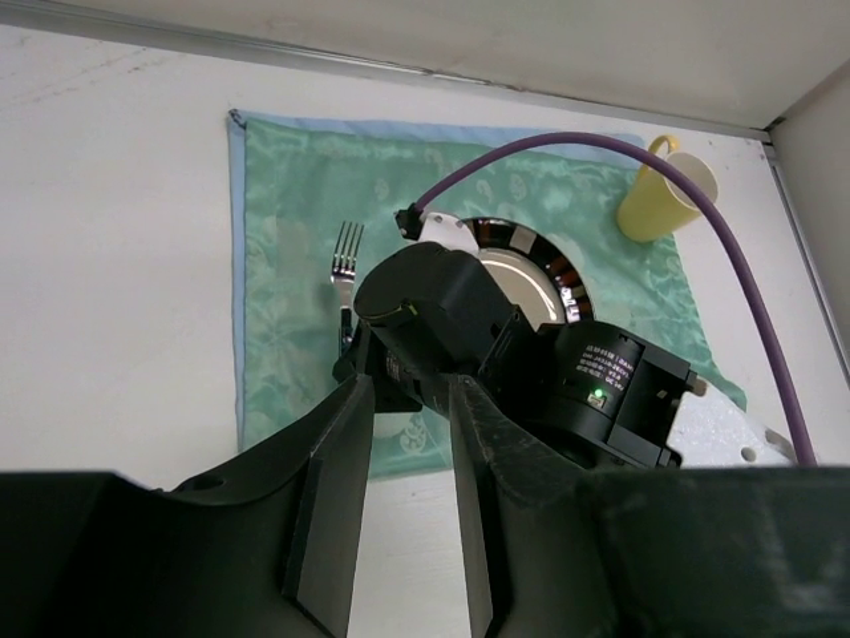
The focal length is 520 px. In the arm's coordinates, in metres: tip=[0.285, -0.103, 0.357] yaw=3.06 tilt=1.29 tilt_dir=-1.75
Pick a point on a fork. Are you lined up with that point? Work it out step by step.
Fork: at (343, 265)
Where the gripper would land if lowered straight down: (304, 485)
Offset right in the picture ≈ 0.020 m
Offset up in the picture ≈ 0.213 m
Picture right, in the arm's axes = (cos(yaw), sin(yaw)) = (cos(3.06), sin(3.06)) = (-0.997, 0.082)
Picture up, in the arm's axes = (-sin(yaw), cos(yaw)) = (-0.082, -0.997)
Move = offset right × picture right + offset up × picture up = 0.020 × (-0.997, 0.082) + 0.213 × (-0.082, -0.997) = (-0.037, -0.211) m
Target = tip + move = (0.285, -0.103) + (-0.037, -0.211) = (0.248, -0.314) m
Distance to move = √((-0.037)² + (-0.211)²) = 0.214 m
Lined up (within 0.02 m)? 0.214 ≥ 0.02, so no
